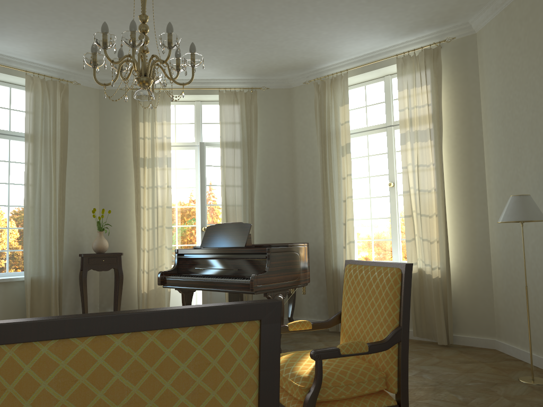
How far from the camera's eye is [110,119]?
6.82 metres

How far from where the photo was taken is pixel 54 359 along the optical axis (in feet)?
3.07

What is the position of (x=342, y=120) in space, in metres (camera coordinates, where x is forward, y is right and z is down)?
(6.16, 0.93, -1.09)

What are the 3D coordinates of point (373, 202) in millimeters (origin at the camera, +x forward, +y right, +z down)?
(6418, 1386, -18)

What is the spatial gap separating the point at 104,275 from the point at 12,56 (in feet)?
10.1

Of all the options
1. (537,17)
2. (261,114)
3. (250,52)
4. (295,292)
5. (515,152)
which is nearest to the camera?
(537,17)

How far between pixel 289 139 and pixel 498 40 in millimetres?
3069

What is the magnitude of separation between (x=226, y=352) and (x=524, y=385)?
3.67 meters

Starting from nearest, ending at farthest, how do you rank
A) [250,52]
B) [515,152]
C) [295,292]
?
[515,152], [250,52], [295,292]

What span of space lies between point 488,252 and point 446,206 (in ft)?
2.24

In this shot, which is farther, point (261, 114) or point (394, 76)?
point (261, 114)

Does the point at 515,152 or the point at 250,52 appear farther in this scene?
the point at 250,52

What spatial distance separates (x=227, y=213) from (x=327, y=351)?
4.45 metres

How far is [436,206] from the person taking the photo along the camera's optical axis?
5.33m

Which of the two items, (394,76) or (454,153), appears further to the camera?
(394,76)

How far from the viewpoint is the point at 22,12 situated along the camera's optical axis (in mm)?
4771

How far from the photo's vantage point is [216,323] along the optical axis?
3.45ft

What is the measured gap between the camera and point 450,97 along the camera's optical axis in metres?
5.46

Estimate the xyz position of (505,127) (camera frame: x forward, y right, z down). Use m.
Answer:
(4.78, 2.38, -0.77)

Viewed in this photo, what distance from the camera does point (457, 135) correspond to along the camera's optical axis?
5394 mm

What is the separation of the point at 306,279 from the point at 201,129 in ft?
10.7

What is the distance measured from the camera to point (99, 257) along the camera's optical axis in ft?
20.3

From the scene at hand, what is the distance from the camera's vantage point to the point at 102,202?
22.1 feet
